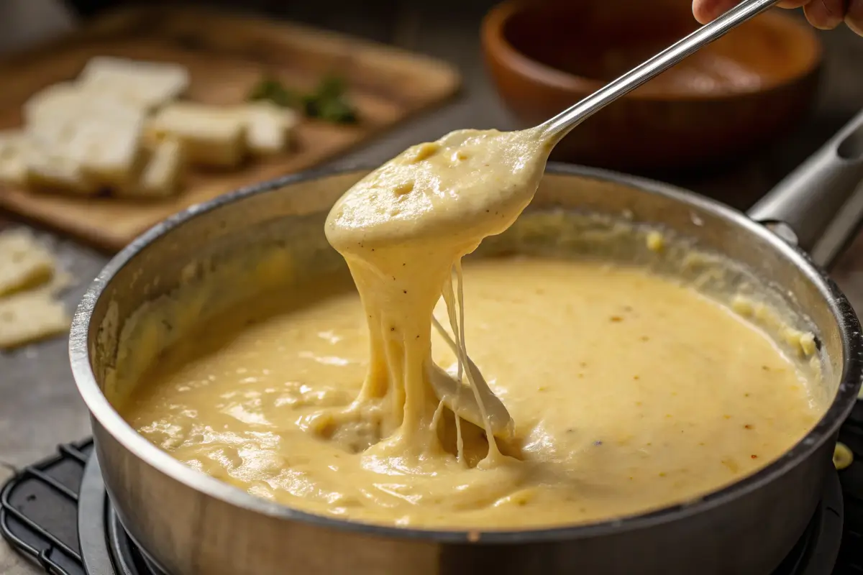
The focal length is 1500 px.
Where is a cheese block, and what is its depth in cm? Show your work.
Location: (76, 106)
Edge pixels: (23, 108), (145, 108)
Span in the image = 145 - 23 = 122 px
Actual span ≈ 5.3 cm
Depth = focal length × actual span / span in the image = 1500 × 5.3 / 122 = 65.2 cm
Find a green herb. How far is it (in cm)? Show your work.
Location: (311, 102)
Edge pixels: (252, 89), (355, 109)
Span in the image = √((355 - 252)² + (109 - 89)²) = 105 px
Actual span ≈ 4.8 cm
Depth = focal length × actual span / span in the image = 1500 × 4.8 / 105 = 68.6 cm
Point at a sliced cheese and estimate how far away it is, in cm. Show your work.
Location: (134, 79)
Edge pixels: (80, 74), (188, 85)
Span in the image = √((188 - 80)² + (85 - 74)²) = 109 px
Actual span ≈ 5.0 cm
Depth = focal length × actual span / span in the image = 1500 × 5.0 / 109 = 68.8 cm
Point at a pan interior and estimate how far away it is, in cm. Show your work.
Location: (541, 232)
Edge pixels: (106, 289), (795, 268)
Span in the image = √((795 - 106)² + (289 - 268)²) = 689 px
Actual span ≈ 24.2 cm
Depth = focal length × actual span / span in the image = 1500 × 24.2 / 689 = 52.7 cm
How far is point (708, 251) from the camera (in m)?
0.531
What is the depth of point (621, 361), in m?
0.505
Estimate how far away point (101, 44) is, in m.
0.754
